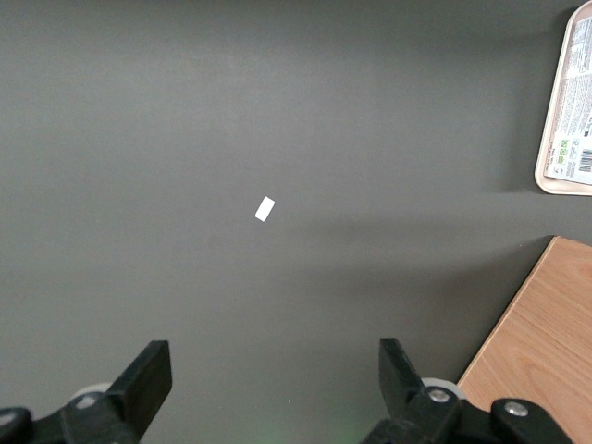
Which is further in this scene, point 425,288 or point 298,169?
point 425,288

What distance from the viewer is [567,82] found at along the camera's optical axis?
0.488 metres

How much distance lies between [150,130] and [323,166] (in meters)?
0.264

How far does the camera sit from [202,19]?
0.494m

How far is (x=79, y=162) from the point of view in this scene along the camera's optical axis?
54.4 cm

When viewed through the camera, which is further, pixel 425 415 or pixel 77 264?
pixel 77 264

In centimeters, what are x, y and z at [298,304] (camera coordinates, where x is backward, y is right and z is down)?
(-60.7, 0.0, 13.2)

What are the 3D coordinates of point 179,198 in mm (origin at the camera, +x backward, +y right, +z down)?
(-559, -185, -44)

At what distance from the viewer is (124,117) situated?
527 millimetres

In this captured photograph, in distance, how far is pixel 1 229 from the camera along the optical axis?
478 millimetres

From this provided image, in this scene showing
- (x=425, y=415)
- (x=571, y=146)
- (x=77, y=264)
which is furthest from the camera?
(x=77, y=264)

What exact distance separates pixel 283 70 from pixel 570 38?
15.37 inches

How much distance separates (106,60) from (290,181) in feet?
1.029

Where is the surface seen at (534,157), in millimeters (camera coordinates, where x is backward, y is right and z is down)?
(-536, 355, -104)

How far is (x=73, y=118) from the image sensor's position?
0.528 metres

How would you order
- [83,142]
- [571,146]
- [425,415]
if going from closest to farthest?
[425,415]
[571,146]
[83,142]

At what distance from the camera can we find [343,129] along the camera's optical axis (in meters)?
0.532

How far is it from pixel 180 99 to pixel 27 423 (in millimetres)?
501

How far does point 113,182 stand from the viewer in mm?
552

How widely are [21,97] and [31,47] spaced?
2.83 inches

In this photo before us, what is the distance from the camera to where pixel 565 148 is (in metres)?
0.492

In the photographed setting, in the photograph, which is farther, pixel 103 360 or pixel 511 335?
pixel 103 360

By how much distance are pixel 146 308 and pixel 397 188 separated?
1.509 feet
